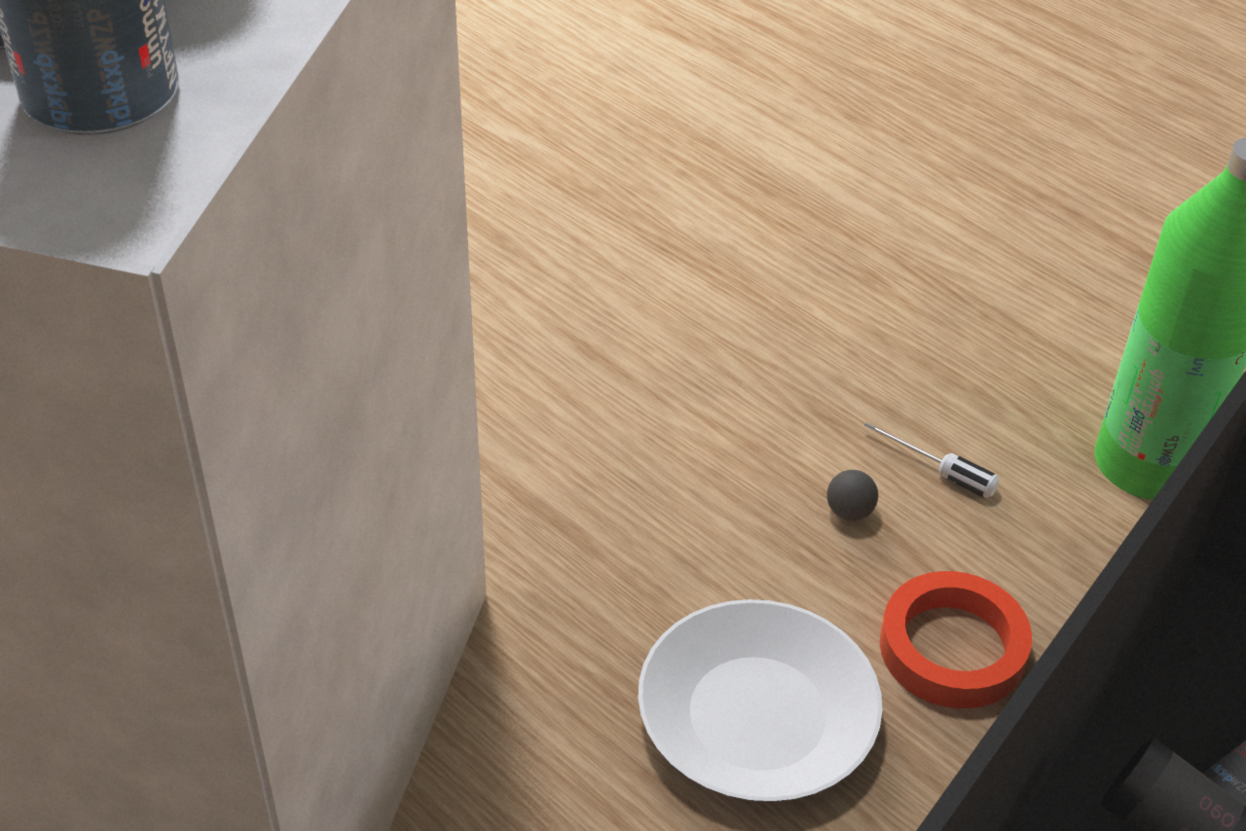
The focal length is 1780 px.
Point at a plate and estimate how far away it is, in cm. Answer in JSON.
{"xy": [759, 700], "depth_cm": 126.0}
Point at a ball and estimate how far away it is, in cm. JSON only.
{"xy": [852, 495], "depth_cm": 135.8}
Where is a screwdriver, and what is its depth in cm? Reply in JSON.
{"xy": [957, 469], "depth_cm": 140.1}
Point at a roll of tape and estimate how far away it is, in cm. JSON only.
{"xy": [941, 678], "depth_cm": 125.2}
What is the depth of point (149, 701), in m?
0.892
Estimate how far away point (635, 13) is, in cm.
187.9
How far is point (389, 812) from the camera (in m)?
1.178
